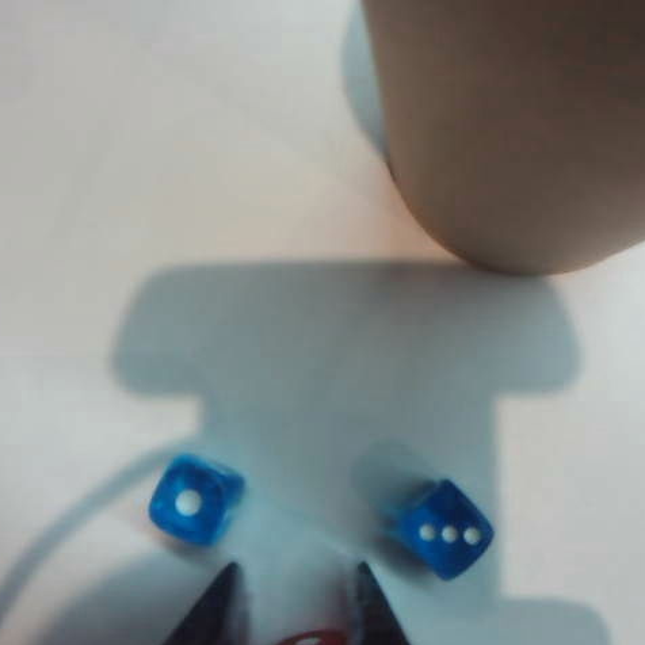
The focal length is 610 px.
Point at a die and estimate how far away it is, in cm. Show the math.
Position in the image: (198, 493)
Edge pixels: (159, 481), (230, 516)
Size in the image = √((230 - 159)² + (516 - 481)²) = 79 px
Actual size ≈ 1.3 cm
Distance from the camera = focal length · actual size / size in the image = 610 · 1.3 / 79 = 10.0 cm
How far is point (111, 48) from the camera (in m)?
0.125
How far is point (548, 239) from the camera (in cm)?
8.8
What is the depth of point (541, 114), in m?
0.051
